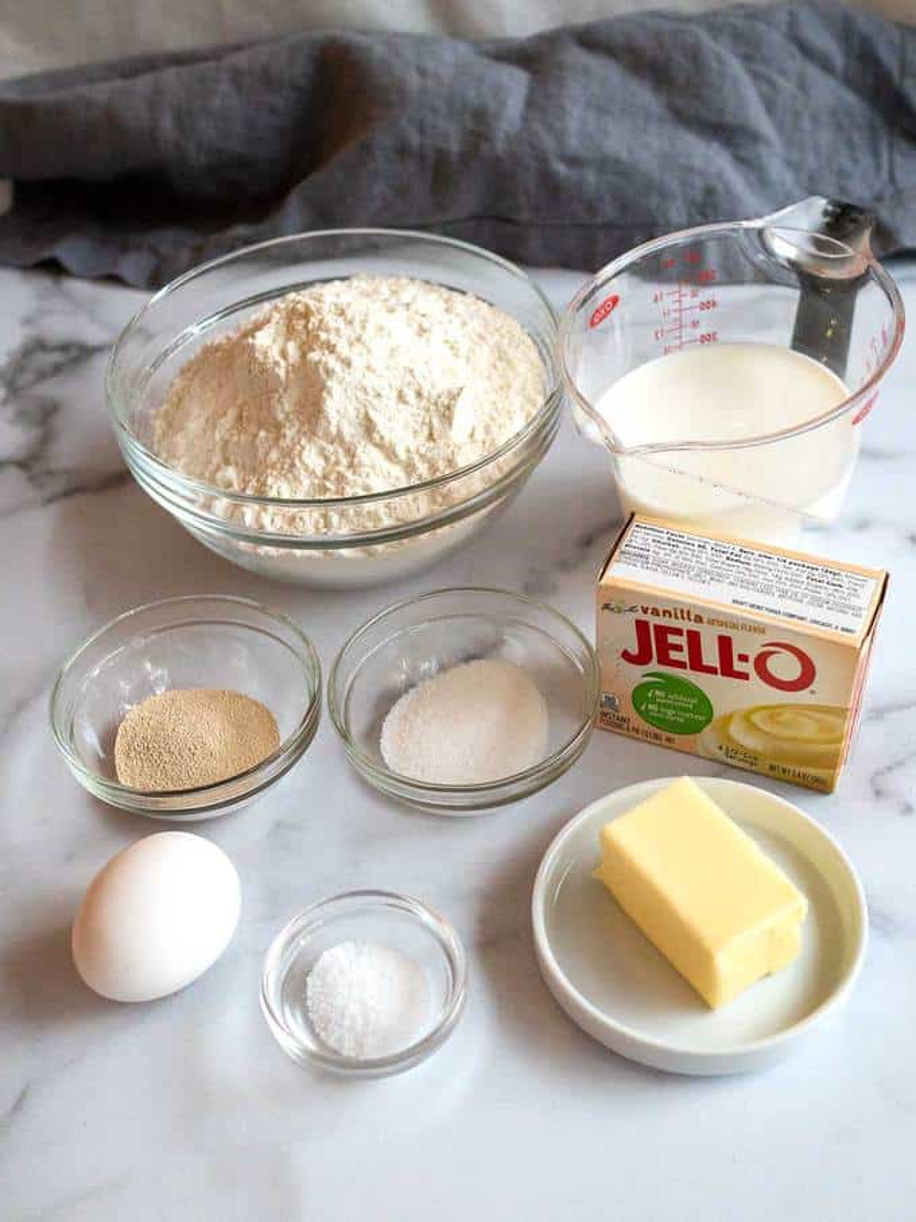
> Can you tell how far the surface at x=12, y=1015 is from the camera?
654 millimeters
> How far does the glass mixing bowl seen at x=325, y=520 lie from the point of view of this shot?
713 millimeters
> What's the distance to the instant pudding box seen at x=734, y=648 from the camera position?
663 millimeters
> How far does the camera sit from the white ceramic plate?
637 millimeters
> I need to know which of the surface at x=334, y=77 and the small dish of salt seen at x=465, y=698 is farther from the camera.
the surface at x=334, y=77
